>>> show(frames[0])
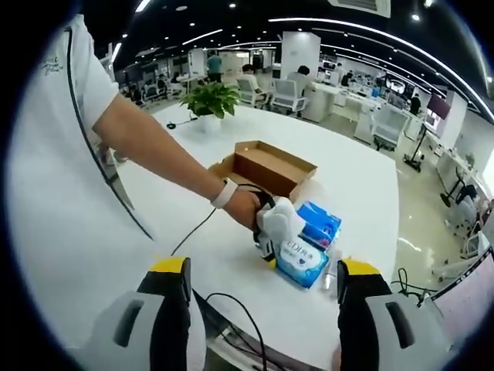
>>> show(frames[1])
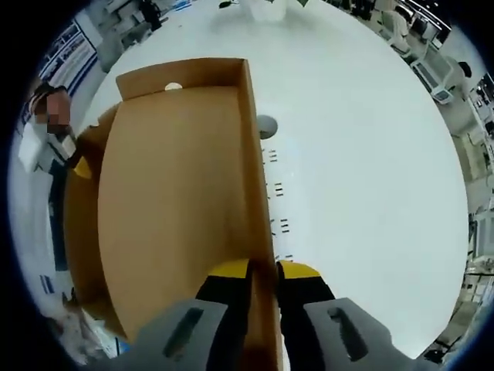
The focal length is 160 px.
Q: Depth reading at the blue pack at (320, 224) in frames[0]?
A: 17.0 in
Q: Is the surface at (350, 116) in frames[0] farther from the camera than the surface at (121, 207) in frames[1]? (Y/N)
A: Y
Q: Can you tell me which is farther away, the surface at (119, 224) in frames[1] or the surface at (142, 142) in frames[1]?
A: The surface at (142, 142) in frames[1]
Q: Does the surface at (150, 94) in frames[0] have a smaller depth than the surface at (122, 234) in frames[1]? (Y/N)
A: N
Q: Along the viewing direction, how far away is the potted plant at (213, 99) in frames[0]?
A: 32.2 in
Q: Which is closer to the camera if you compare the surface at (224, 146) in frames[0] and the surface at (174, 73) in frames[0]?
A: The surface at (224, 146) in frames[0]
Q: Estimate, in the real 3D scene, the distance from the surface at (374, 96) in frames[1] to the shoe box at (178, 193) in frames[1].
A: 14.7 in
